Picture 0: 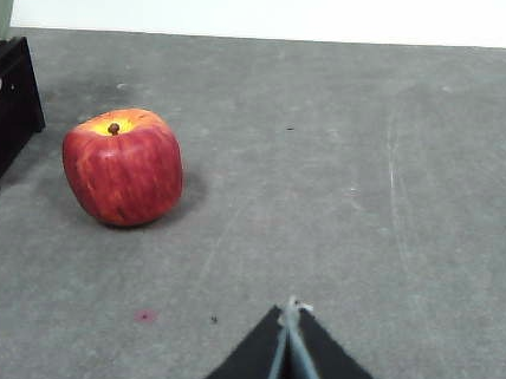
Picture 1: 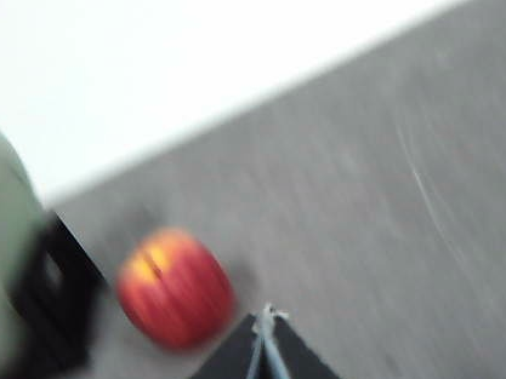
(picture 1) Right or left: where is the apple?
left
